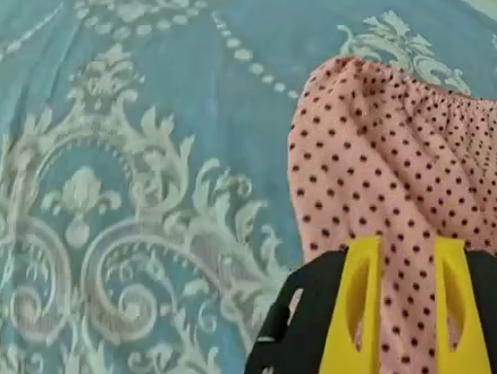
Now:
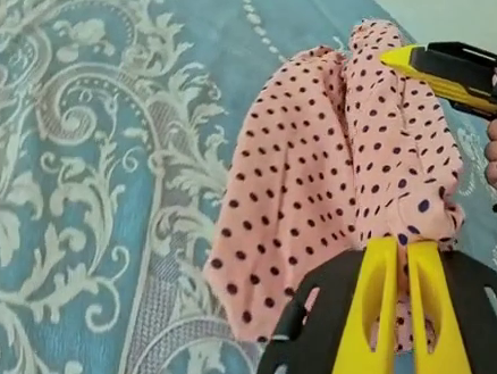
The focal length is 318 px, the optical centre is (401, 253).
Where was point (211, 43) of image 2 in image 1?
[213, 121]
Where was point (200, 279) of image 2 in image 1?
out of view
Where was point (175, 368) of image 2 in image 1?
out of view
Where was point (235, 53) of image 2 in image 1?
[244, 118]
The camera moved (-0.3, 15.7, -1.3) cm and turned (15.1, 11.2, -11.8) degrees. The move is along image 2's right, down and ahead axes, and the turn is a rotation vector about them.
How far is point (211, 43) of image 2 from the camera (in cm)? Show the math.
In image 1: (213, 121)
Lens distortion: too large to triangulate
Depth by eye ≈ 32.8 cm
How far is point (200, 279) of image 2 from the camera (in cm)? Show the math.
In image 1: out of view, so can't triangulate
Depth by eye ≈ 22.8 cm
